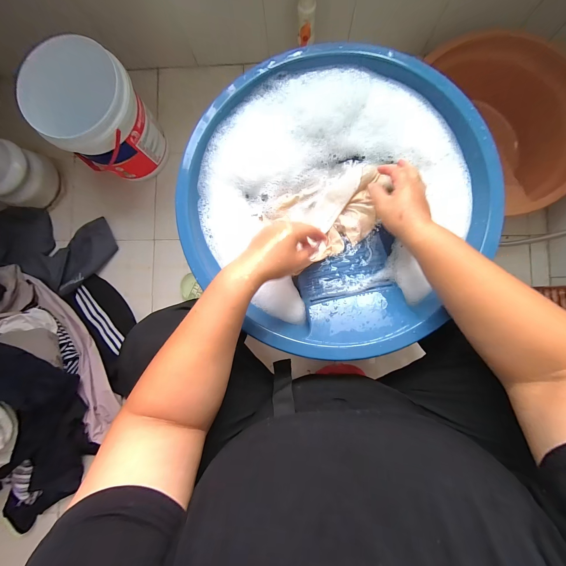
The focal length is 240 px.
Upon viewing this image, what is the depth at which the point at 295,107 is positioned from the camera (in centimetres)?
40.4

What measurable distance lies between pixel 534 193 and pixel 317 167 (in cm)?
66.5

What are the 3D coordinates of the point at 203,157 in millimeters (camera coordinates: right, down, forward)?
(-134, -211, 406)

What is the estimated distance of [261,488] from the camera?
18.9 centimetres

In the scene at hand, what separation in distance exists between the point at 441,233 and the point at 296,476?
0.307 meters

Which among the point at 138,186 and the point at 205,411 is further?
the point at 138,186

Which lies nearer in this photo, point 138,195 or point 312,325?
point 312,325

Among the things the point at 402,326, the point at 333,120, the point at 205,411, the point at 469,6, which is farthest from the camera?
the point at 469,6

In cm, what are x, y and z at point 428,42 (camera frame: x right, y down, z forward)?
(44.0, -72.3, 72.8)

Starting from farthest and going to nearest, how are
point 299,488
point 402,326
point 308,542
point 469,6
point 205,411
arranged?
point 469,6
point 402,326
point 205,411
point 299,488
point 308,542

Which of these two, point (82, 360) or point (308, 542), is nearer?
point (308, 542)

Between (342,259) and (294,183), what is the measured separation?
0.521 ft

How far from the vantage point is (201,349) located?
26.2 centimetres

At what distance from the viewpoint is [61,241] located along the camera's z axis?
835mm

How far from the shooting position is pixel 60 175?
841 mm

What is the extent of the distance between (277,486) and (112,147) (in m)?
0.800

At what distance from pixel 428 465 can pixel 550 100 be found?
1.007 meters

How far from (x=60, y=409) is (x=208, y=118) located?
2.938 ft

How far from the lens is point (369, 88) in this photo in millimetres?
398

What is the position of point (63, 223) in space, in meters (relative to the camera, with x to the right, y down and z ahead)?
(-0.754, -0.203, 0.828)

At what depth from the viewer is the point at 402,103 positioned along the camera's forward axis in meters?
0.400

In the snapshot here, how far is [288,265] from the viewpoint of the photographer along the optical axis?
29.7 centimetres

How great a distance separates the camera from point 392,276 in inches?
15.54
